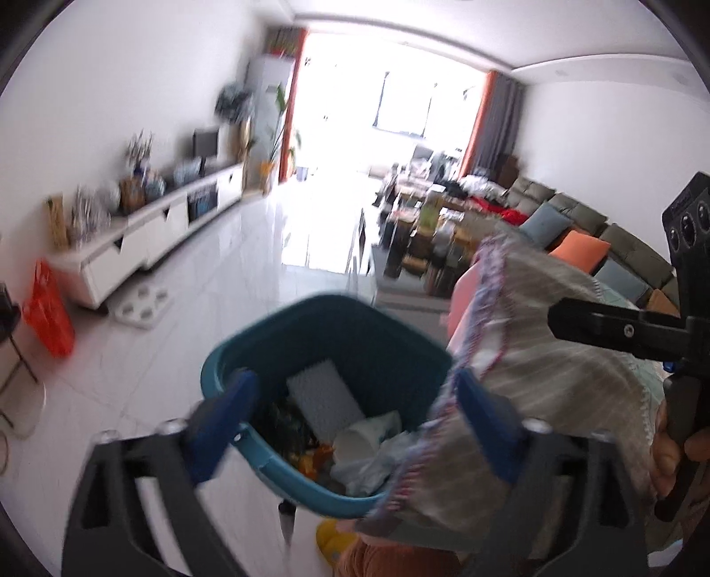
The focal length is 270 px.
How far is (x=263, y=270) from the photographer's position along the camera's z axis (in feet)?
5.10

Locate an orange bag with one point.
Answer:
(48, 320)

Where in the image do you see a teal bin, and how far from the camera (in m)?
(337,306), 0.302 m

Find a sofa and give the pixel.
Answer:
[589,217]

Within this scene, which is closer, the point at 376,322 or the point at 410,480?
the point at 410,480

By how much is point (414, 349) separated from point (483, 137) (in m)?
3.75

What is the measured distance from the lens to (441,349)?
9.95 inches

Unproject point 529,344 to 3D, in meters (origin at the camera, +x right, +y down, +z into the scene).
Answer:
(0.139, 0.040, 0.187)

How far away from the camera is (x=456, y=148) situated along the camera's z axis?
4.05 metres

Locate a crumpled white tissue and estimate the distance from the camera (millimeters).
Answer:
[368,448], 256 millimeters

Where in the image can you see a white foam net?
[323, 399]

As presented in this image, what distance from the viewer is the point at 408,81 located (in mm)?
3591

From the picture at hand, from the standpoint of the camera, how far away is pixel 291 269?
1.62m

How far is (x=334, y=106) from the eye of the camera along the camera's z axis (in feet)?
12.70

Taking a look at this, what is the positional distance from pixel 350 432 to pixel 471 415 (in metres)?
0.22

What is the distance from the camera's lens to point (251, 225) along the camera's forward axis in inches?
82.21

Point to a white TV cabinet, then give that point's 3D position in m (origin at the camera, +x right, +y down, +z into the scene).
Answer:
[147, 239], at (-1.170, -0.310, 1.174)

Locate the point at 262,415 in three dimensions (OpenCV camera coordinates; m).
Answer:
(-0.106, 0.135, 0.275)

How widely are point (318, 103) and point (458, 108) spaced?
8.032ft

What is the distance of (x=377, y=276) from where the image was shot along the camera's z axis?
0.96 m

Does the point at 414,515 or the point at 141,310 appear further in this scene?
the point at 141,310

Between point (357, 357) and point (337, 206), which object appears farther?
point (337, 206)

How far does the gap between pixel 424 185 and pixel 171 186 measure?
223.9 cm
